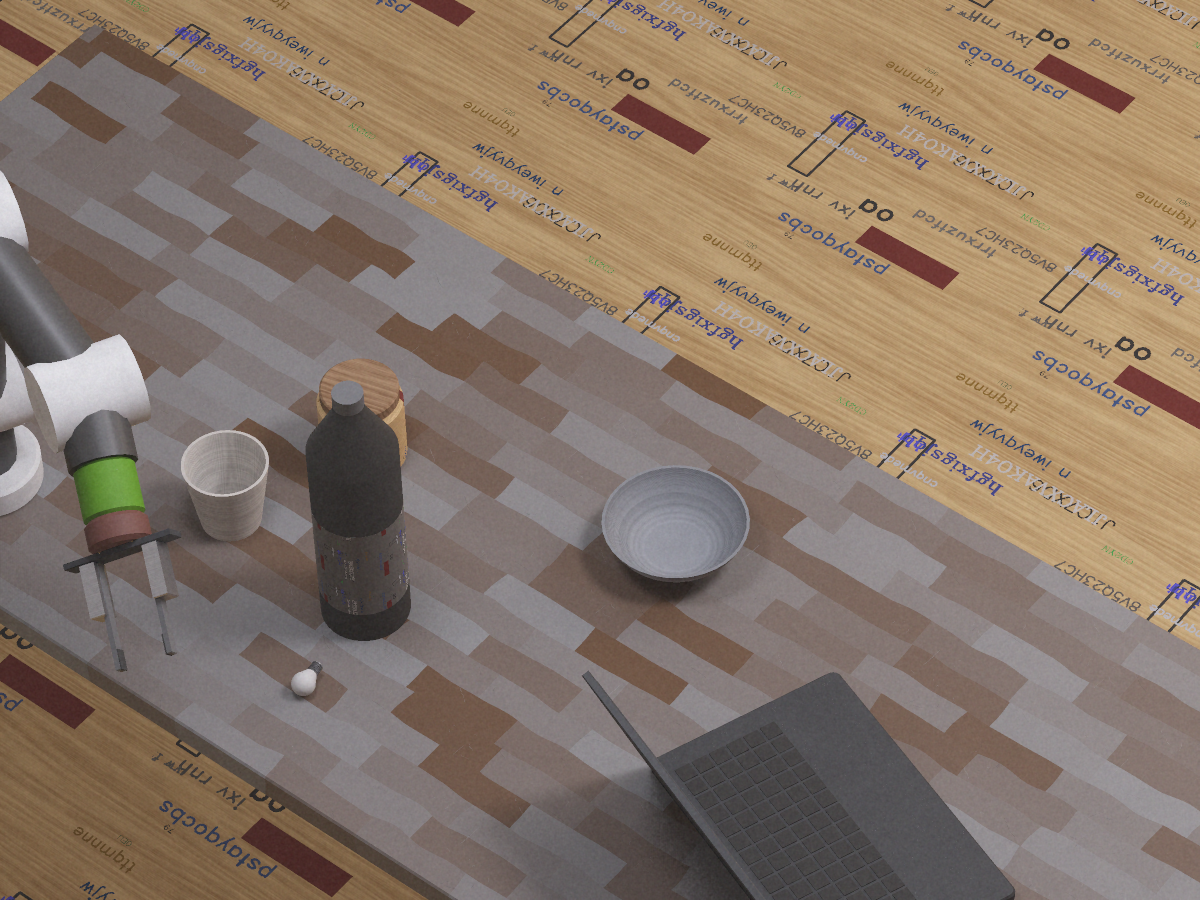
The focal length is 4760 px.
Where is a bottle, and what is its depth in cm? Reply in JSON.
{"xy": [358, 519], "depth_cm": 447.4}
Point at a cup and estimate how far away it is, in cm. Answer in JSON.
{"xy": [227, 482], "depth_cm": 472.2}
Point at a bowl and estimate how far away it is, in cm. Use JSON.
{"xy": [675, 523], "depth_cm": 469.6}
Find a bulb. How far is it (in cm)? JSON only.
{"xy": [306, 679], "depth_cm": 455.2}
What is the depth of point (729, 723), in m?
4.52
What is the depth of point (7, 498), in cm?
470.5
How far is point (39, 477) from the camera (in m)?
4.74
